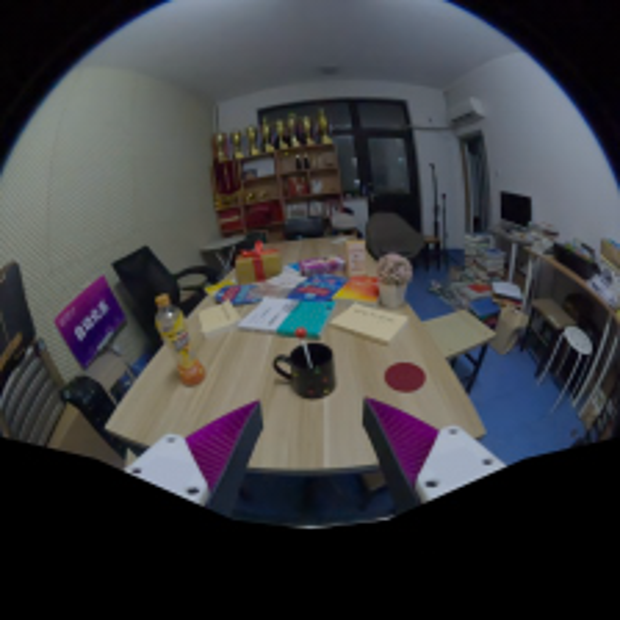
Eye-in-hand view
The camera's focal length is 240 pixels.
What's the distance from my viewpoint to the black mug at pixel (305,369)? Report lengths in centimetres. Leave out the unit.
43.6
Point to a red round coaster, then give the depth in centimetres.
(405,375), 47.9 cm
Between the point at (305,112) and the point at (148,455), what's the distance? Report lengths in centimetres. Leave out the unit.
364.0
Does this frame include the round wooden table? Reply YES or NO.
NO.
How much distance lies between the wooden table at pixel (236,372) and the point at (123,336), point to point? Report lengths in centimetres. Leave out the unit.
152.8
